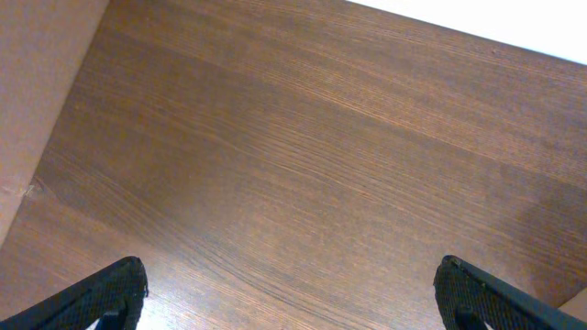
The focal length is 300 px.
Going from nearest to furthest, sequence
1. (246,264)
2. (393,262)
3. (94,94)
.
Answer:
(393,262) < (246,264) < (94,94)

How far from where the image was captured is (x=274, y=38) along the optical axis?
428 millimetres

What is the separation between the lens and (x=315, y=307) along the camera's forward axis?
1.249 feet

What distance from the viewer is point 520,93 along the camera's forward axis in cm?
37.4

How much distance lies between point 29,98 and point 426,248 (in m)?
0.580

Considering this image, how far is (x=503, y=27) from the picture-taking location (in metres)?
0.364

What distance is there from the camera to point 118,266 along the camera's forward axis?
8.3 cm

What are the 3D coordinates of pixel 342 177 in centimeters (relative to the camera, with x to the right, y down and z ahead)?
(6.4, 1.5, 39.4)

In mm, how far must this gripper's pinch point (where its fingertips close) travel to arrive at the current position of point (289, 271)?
313

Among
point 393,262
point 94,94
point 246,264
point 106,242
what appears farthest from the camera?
point 94,94

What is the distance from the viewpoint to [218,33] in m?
0.441

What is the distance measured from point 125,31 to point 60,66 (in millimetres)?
109

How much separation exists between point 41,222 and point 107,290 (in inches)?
19.96

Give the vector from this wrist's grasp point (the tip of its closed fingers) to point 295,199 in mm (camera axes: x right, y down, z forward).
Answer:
(3, 11, 304)

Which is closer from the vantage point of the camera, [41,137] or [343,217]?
[343,217]

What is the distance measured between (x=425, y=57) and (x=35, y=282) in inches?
25.56

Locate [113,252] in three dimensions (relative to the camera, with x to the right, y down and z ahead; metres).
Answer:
(-0.262, 0.126, 0.428)

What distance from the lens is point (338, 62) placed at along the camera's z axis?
411 millimetres

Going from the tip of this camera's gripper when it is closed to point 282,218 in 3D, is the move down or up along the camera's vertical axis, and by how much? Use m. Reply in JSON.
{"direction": "down", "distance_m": 0.037}

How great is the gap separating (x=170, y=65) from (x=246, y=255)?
301 mm

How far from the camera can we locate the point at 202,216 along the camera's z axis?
41.5 centimetres

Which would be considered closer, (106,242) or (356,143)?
(356,143)

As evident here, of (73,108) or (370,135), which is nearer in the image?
(370,135)

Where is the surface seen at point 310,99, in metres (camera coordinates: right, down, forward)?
(0.023, -0.092, 0.411)

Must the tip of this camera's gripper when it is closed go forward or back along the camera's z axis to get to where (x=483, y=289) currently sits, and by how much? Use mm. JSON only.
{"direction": "back", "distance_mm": 23}

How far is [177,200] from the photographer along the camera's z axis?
1.385ft

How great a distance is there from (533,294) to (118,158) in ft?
1.893
